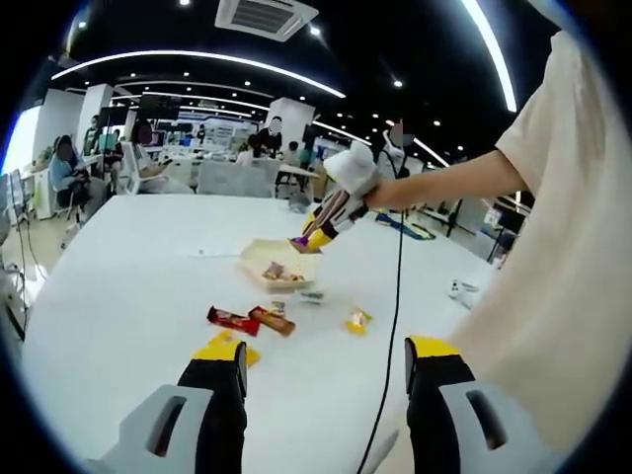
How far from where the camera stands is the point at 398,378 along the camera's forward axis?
305mm

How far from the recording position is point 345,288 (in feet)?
1.785

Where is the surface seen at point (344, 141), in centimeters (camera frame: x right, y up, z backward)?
(65.2, 300.7, -562.1)

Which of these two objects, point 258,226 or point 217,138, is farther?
point 217,138

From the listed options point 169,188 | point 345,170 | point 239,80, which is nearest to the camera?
point 345,170

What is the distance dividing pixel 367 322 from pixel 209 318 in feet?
1.074

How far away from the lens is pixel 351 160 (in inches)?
11.57

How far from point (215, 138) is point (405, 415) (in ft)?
21.513

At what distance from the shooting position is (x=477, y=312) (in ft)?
1.915

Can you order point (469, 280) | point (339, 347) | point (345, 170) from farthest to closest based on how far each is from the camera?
point (469, 280) → point (339, 347) → point (345, 170)

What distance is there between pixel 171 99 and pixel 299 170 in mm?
2338

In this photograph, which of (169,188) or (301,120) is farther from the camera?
(301,120)

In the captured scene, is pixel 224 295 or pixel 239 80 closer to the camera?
pixel 224 295

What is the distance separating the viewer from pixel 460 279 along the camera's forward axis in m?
0.829

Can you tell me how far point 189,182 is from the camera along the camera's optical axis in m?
2.145

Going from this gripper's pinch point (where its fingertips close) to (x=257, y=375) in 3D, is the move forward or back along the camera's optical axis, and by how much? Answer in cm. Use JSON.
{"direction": "forward", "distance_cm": 13.3}

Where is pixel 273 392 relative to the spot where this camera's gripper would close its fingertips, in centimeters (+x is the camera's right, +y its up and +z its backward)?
(-6.7, -16.1, -11.4)

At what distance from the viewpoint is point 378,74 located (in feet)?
9.465

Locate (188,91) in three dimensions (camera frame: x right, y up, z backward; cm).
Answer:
(-395.0, 451.0, -396.4)

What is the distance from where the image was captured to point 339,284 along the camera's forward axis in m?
0.551

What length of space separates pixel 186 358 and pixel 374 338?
1.168 ft

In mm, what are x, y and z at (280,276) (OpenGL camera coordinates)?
(-99, -77, -495)

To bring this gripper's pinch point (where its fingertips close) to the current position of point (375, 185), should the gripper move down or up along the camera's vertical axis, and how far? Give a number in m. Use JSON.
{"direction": "up", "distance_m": 0.147}

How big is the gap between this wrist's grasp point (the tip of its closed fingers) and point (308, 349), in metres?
0.250

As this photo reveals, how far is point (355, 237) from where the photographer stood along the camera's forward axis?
94.8cm

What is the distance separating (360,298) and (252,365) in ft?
1.070

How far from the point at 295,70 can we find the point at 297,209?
3.737 m
